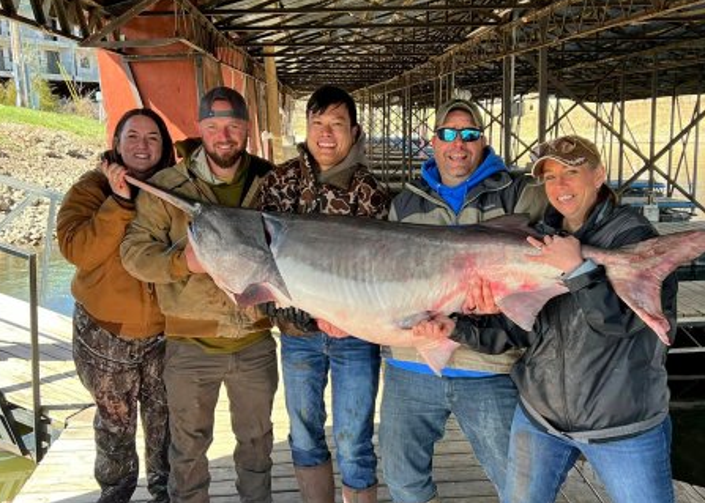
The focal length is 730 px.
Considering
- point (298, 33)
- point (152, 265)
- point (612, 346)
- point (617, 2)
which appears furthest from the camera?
point (298, 33)

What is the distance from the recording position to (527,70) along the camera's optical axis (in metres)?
20.1

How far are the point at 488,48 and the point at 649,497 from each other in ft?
39.1

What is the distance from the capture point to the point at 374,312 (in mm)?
2821

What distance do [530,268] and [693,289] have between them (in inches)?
385

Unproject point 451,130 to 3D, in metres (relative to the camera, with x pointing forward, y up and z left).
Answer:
(2.96, 0.49, -0.40)

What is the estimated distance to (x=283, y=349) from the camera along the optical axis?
338cm

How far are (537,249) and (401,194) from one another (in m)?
0.77

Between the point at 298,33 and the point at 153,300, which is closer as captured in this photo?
the point at 153,300

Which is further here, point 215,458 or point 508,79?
point 508,79

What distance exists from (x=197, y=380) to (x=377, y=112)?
163ft

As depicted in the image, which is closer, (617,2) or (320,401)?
(320,401)

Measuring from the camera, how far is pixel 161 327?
3.68m

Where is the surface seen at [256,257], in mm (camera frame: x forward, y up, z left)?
(2848, -25, 372)

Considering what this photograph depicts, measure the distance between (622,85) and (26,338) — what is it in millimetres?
13073

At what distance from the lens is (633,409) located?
2.62 metres

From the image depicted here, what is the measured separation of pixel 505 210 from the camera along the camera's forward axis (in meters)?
2.96

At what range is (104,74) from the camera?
26.8 feet

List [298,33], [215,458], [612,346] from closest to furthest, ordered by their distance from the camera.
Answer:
1. [612,346]
2. [215,458]
3. [298,33]

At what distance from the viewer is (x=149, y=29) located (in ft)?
25.2

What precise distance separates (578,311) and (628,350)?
23 cm

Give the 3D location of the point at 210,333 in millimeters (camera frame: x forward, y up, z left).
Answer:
(3395, -379, 654)

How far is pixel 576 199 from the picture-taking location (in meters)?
2.68
